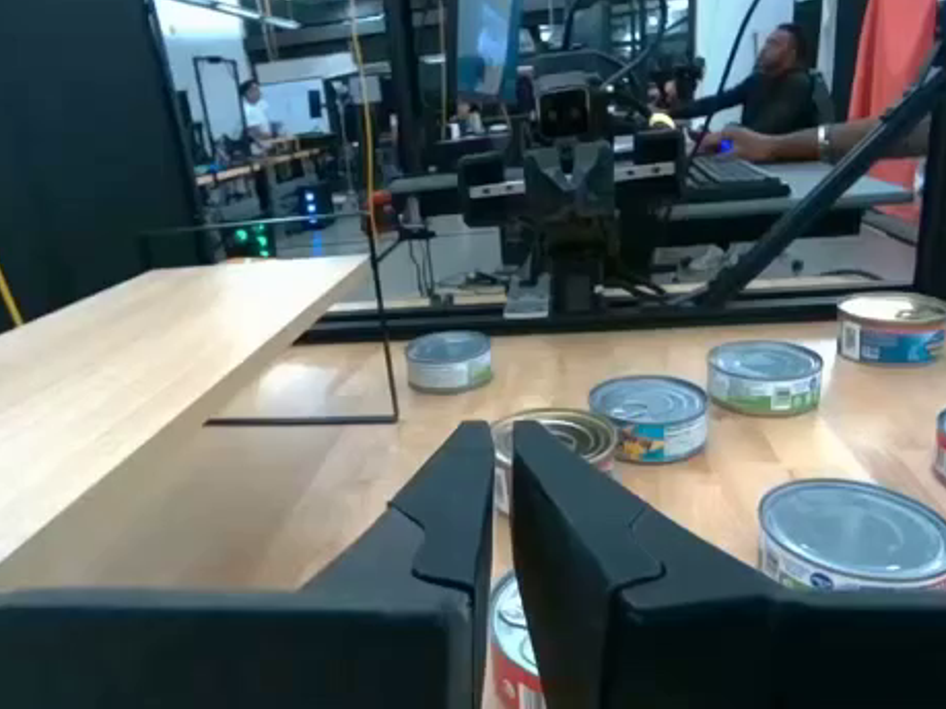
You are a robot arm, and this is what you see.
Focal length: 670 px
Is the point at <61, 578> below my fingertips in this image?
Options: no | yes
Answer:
yes
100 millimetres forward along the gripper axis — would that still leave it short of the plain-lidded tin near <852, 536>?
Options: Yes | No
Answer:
Yes
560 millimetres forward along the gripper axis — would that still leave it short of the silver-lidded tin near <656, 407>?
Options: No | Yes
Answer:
No
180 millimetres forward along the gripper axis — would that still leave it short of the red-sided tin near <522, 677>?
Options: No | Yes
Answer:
No
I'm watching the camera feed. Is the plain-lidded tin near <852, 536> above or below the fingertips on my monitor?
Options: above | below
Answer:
below
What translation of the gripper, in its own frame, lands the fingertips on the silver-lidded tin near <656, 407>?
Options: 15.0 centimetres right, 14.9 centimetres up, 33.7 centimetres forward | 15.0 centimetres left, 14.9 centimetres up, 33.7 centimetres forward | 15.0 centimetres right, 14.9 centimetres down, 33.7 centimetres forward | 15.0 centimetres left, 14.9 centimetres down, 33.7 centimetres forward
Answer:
15.0 centimetres right, 14.9 centimetres down, 33.7 centimetres forward
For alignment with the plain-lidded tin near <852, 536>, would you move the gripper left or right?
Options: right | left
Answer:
right
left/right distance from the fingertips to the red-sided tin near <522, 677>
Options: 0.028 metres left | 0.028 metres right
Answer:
0.028 metres right
